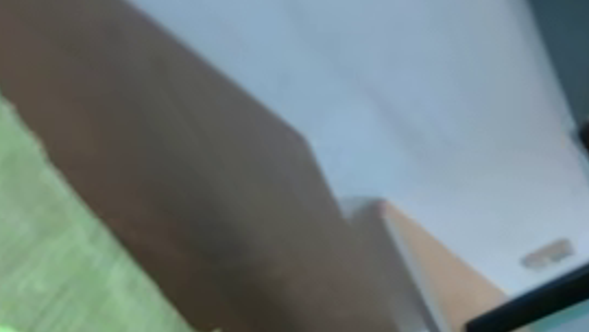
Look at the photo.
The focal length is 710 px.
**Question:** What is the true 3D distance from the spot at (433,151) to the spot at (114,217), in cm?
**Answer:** 94.9cm

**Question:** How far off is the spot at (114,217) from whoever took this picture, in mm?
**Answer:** 493mm

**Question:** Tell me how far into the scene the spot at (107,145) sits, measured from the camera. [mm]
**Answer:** 548mm

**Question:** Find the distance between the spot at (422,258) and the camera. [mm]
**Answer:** 1504mm

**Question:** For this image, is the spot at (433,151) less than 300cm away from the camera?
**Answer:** yes

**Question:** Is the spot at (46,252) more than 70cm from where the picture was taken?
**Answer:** no

